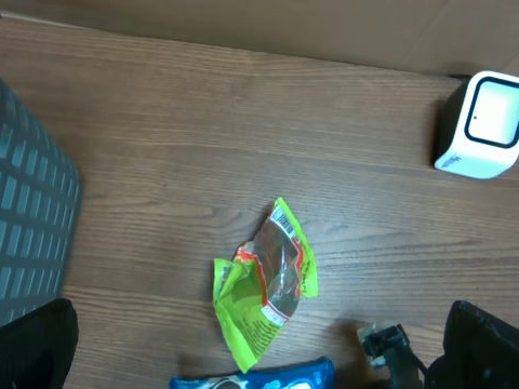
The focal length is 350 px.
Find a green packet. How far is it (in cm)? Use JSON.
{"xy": [263, 280], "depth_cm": 40.7}
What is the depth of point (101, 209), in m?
0.47
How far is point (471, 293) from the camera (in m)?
0.47
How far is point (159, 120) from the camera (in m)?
0.51
